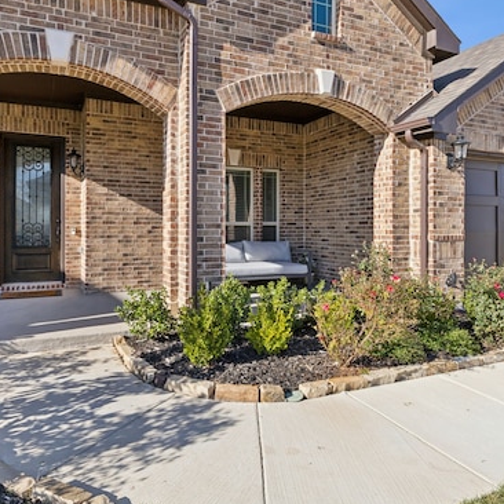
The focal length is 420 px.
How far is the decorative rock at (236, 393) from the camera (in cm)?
363.9
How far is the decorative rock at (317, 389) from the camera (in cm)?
376.4
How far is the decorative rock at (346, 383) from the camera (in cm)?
392.7
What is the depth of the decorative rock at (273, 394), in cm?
362.9
